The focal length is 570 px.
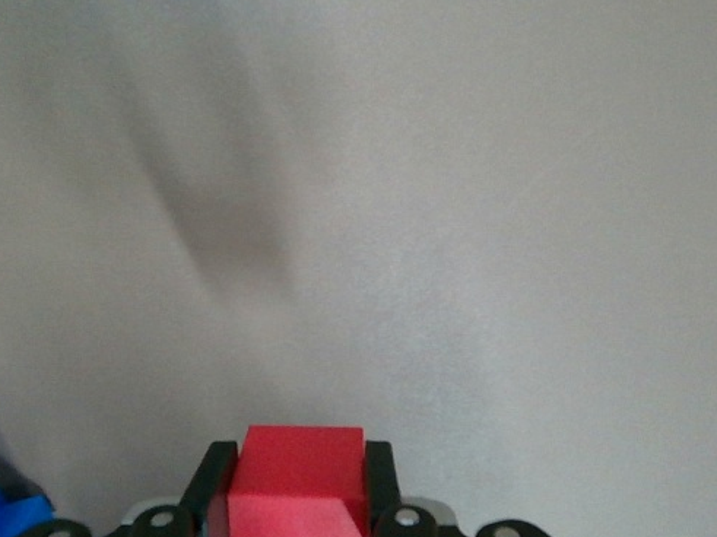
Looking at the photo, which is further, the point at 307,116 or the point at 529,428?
the point at 529,428

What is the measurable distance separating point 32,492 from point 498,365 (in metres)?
0.246

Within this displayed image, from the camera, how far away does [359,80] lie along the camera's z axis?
22.8cm

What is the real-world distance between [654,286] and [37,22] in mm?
287

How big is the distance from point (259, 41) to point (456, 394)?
0.185 metres

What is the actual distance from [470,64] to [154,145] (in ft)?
0.434

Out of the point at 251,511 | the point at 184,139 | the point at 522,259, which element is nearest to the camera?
the point at 251,511

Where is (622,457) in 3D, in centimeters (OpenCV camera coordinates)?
(14.0, 10.0, 30.1)

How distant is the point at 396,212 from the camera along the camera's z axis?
0.247 metres

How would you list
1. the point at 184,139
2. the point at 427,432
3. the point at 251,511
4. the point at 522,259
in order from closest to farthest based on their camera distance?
the point at 251,511, the point at 184,139, the point at 522,259, the point at 427,432

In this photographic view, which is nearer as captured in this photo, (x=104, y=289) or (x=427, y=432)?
(x=104, y=289)

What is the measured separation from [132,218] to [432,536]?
18.6 centimetres

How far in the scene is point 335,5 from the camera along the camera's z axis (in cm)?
21.9

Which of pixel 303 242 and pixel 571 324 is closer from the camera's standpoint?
pixel 303 242

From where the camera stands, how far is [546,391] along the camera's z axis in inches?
11.20

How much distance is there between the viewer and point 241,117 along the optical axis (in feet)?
0.753

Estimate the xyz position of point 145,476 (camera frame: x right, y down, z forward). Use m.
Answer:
(-0.110, 0.107, 0.284)

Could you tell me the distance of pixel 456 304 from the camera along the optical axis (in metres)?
0.264

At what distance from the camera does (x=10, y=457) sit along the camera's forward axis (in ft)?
0.895

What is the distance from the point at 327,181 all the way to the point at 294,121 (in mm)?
28

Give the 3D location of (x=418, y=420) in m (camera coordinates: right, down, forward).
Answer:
(0.030, 0.077, 0.286)

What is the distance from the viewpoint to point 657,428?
29.6 cm

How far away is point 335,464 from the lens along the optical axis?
0.466 feet
